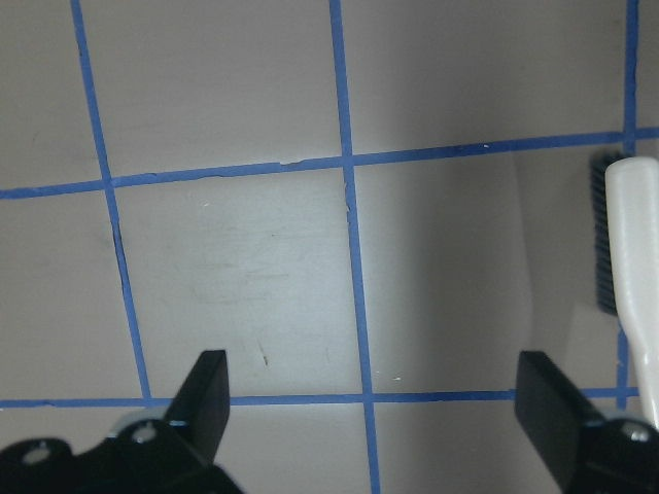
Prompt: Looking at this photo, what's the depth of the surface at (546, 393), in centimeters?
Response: 12.3cm

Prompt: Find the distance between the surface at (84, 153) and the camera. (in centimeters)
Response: 46.8cm

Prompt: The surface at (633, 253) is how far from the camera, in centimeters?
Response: 36.8cm

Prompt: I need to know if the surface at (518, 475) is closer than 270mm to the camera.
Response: No

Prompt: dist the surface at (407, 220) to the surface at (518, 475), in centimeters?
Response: 28.3cm

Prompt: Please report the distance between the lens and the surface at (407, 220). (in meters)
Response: 0.442m

